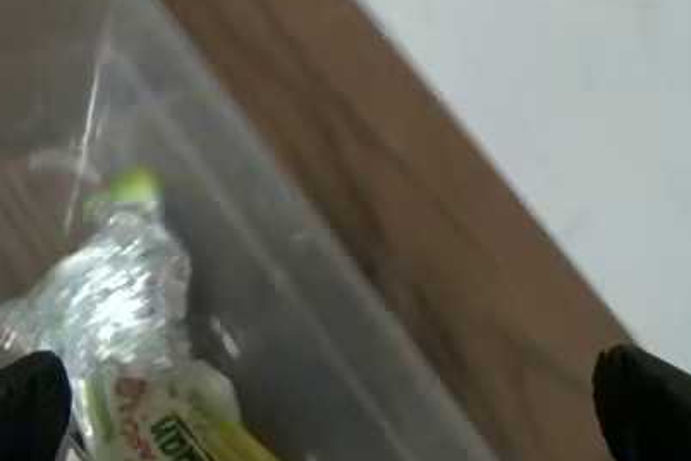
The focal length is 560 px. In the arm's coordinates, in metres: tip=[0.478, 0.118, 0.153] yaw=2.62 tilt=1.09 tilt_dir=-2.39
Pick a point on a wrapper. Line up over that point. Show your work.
Wrapper: at (133, 362)
Where the gripper would land: (141, 455)
Error right in the picture ≈ -0.008 m
Error up in the picture ≈ 0.032 m
Picture right, in the arm's axes = (cos(yaw), sin(yaw)) = (cos(2.62), sin(2.62)) = (-0.867, 0.498)
Picture up, in the arm's axes = (-sin(yaw), cos(yaw)) = (-0.498, -0.867)
Move = error right × picture right + error up × picture up = -0.008 × (-0.867, 0.498) + 0.032 × (-0.498, -0.867) = (-0.009, -0.032) m
Goal = tip + move = (0.478, 0.118) + (-0.009, -0.032) = (0.469, 0.086) m
Distance to move = √((-0.009)² + (-0.032)²) = 0.033 m
Lined up before the move (within 0.02 m)? 0.033 ≥ 0.02, so no
